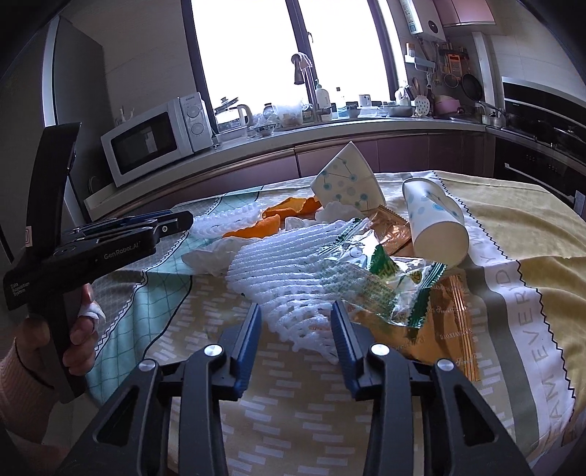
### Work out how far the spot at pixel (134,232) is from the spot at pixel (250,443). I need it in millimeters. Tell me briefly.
Approximately 143 millimeters.

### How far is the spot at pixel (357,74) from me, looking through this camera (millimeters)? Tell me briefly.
About 1199 millimeters from the camera.

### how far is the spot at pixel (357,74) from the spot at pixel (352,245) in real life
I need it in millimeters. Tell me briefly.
I get 1729 millimeters.

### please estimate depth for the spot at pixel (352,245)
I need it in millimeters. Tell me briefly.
141 millimeters, roughly.

